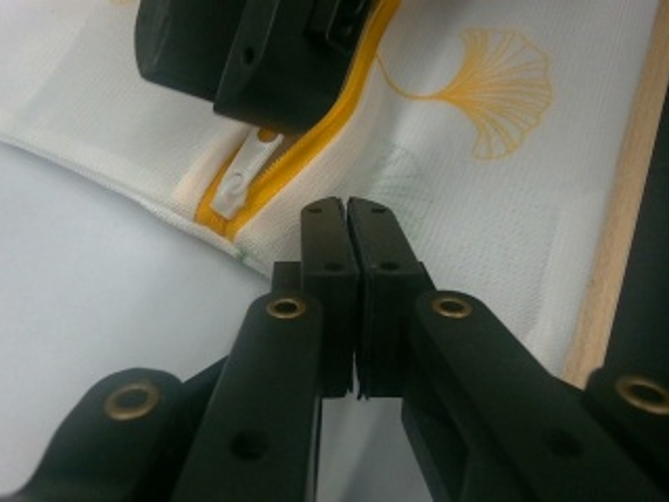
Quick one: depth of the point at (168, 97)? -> 141 millimeters.
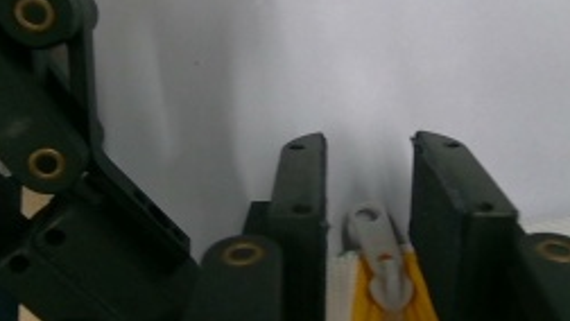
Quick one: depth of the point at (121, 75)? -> 138 millimeters.
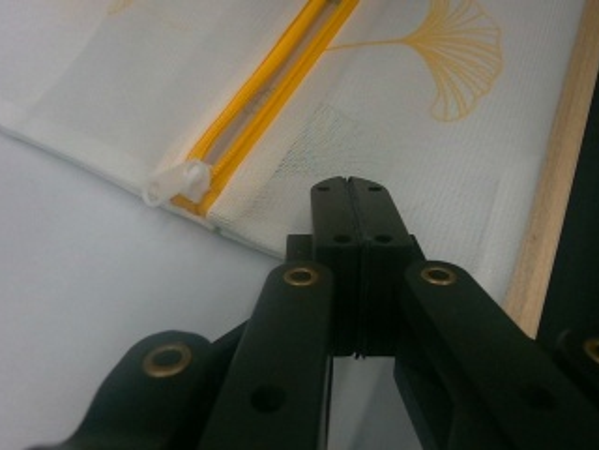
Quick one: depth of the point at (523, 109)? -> 133 millimeters.
